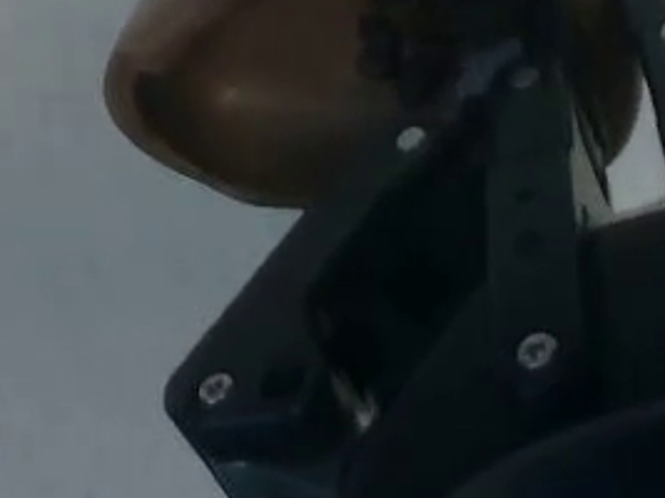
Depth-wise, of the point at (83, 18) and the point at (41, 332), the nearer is the point at (83, 18).
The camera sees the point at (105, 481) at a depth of 546 mm.
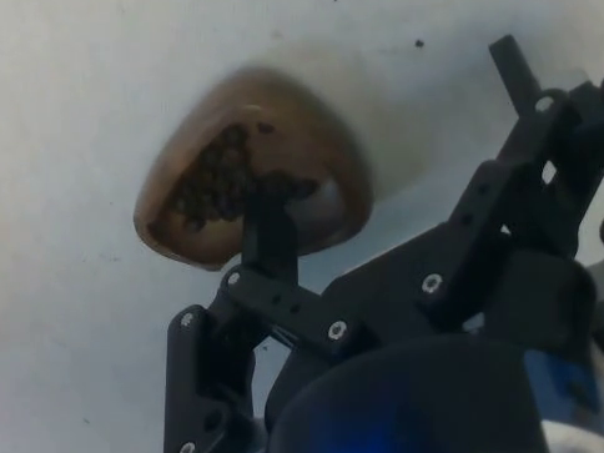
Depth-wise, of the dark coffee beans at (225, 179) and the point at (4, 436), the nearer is the dark coffee beans at (225, 179).
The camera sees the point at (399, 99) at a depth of 274 mm.
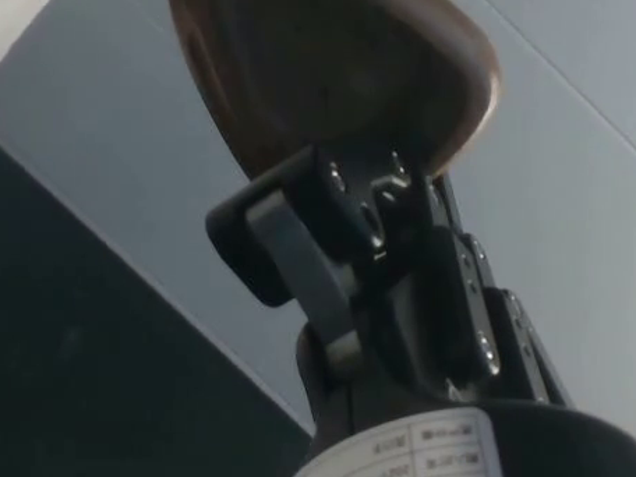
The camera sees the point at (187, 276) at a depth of 1504 mm.
